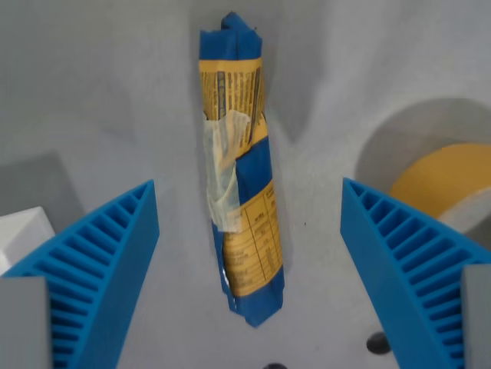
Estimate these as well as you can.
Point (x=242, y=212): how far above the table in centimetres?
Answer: 3.3 cm
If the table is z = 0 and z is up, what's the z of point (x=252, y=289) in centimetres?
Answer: 3.4 cm
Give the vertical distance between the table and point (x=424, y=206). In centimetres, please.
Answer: 3.6 cm
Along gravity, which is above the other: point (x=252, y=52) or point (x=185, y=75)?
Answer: point (x=252, y=52)
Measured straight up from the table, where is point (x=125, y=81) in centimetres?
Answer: 0.0 cm
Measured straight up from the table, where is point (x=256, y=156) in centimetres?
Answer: 2.0 cm
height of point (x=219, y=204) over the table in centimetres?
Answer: 3.8 cm
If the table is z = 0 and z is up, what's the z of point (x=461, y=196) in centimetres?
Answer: 4.9 cm
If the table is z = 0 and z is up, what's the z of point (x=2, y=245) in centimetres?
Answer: 3.8 cm
